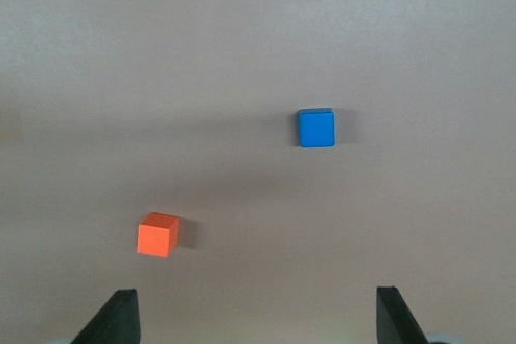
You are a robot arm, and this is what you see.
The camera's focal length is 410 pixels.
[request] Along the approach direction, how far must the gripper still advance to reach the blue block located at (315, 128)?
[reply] 417 millimeters from the fingertips.
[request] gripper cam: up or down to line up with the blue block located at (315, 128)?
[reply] Should be up.
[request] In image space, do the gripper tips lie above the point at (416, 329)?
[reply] Yes.
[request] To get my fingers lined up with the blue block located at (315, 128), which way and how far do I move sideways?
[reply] Around 59 millimeters right.
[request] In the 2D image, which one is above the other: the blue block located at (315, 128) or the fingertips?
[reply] In the 2D image, the blue block located at (315, 128) is above the fingertips.
